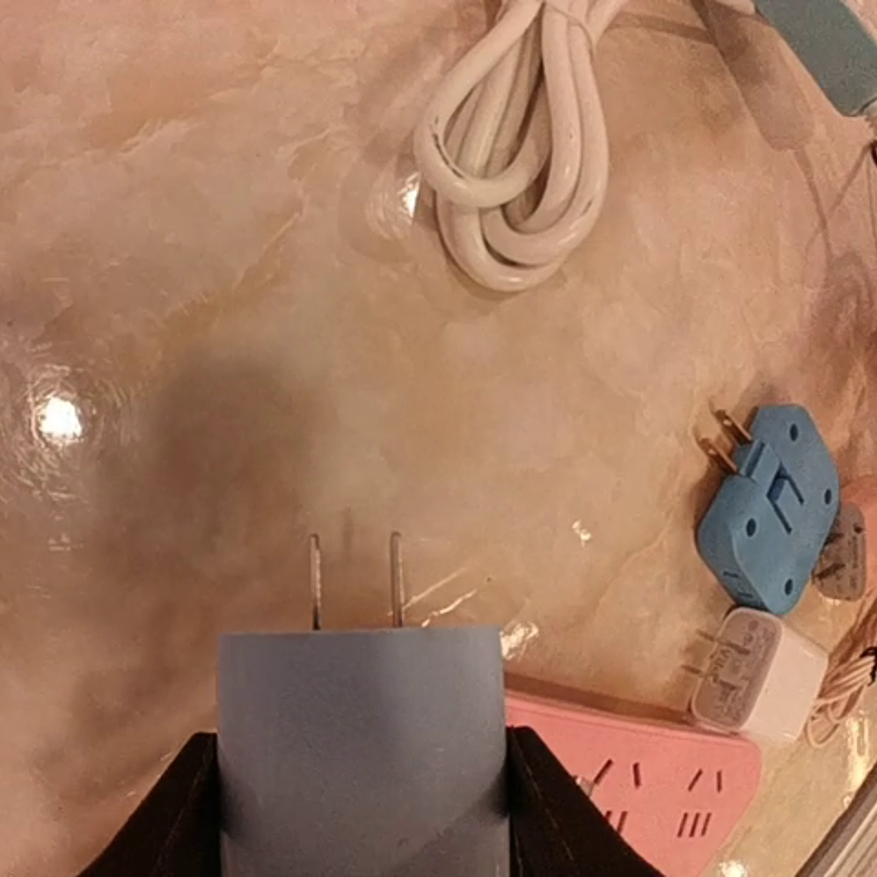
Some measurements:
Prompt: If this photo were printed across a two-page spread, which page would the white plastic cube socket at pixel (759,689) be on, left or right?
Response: right

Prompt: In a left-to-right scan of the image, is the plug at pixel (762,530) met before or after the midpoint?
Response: after

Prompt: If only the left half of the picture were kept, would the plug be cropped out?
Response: yes

